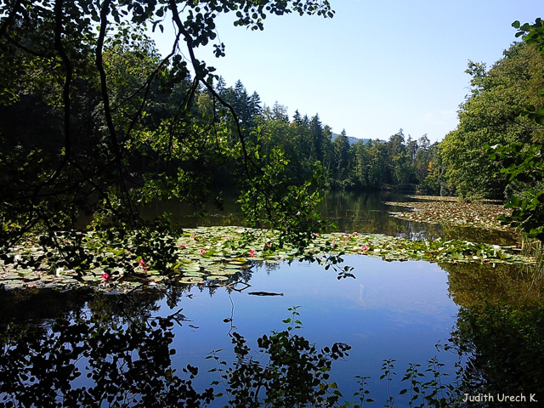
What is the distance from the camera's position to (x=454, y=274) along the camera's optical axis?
8430 millimetres

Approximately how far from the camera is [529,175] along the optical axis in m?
2.73

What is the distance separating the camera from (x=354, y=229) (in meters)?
15.3

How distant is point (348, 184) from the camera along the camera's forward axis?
220ft

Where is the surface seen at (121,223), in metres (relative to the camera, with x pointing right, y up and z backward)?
(-1.14, -0.15, -3.13)

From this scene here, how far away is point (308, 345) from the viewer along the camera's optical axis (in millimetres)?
4469

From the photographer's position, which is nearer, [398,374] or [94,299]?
[398,374]

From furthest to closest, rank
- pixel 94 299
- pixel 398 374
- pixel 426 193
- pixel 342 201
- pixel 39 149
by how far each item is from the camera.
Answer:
pixel 426 193 → pixel 342 201 → pixel 94 299 → pixel 398 374 → pixel 39 149

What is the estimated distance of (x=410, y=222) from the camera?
1864cm

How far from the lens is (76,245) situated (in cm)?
324

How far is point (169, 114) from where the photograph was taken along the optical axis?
30203 millimetres

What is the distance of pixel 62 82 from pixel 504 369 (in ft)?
16.1

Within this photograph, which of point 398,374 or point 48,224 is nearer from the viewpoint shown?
point 48,224

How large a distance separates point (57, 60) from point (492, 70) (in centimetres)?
3269

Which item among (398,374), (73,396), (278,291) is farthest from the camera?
(278,291)

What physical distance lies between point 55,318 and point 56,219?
8.77ft

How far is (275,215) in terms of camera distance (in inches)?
143

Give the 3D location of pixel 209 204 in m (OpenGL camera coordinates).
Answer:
(-3.31, -0.02, -21.97)

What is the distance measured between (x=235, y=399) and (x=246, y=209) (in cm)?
160

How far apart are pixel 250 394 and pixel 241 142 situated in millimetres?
2034

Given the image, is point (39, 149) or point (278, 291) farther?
point (278, 291)

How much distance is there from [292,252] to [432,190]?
62191mm

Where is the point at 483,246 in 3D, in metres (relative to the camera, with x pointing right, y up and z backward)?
(5.17, -1.03, -10.13)
